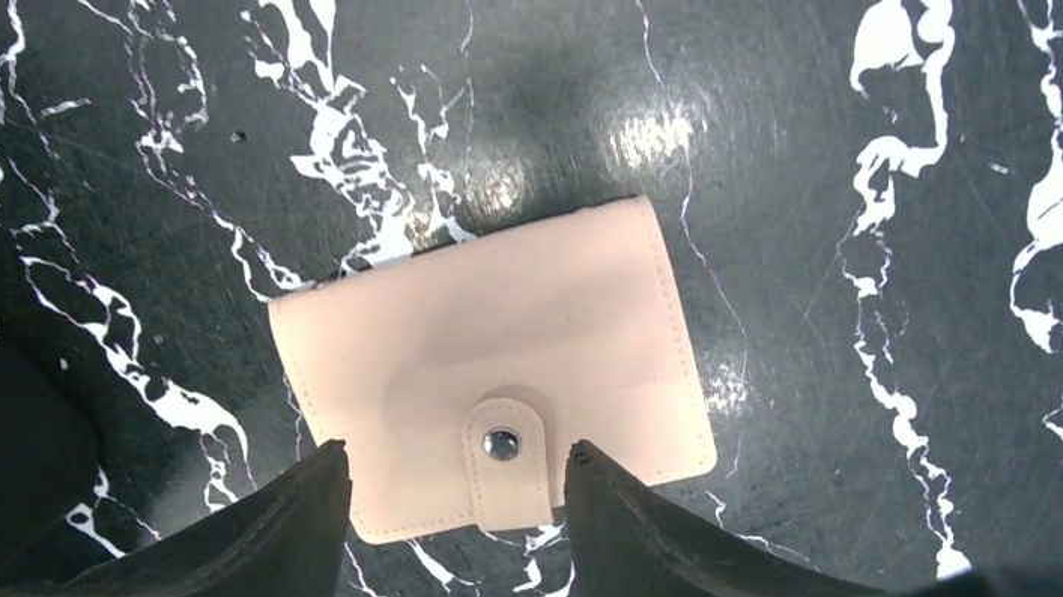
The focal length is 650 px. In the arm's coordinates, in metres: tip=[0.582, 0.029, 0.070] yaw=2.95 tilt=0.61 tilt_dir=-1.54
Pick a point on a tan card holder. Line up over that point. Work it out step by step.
Tan card holder: pixel (499, 349)
Going straight down, the gripper lands at: (470, 410)
Gap right in the image ≈ 0.008 m
Gap up in the image ≈ 0.017 m
Image right, in the arm's axes = (cos(yaw), sin(yaw)) = (cos(2.95), sin(2.95)) = (-0.982, 0.190)
Image up, in the arm's axes = (-sin(yaw), cos(yaw)) = (-0.190, -0.982)
Move = gap right * image right + gap up * image up = 0.008 * (-0.982, 0.190) + 0.017 * (-0.190, -0.982) = (-0.011, -0.015) m
New position = tip + move = (0.582, 0.029) + (-0.011, -0.015) = (0.571, 0.014) m
Length of the move = sqrt((-0.011)^2 + (-0.015)^2) = 0.019 m
Lined up before the move (within 0.02 m)? 0.019 < 0.02, so yes
